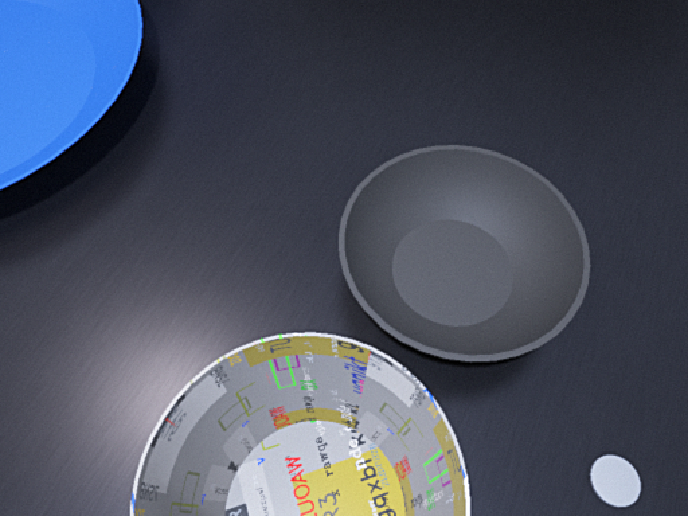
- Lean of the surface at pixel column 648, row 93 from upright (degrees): 90 degrees
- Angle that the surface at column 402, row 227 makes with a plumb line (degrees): 58 degrees
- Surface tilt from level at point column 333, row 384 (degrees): 83 degrees
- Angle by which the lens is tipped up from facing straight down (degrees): 29 degrees
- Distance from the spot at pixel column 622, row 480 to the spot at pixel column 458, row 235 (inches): 6 in
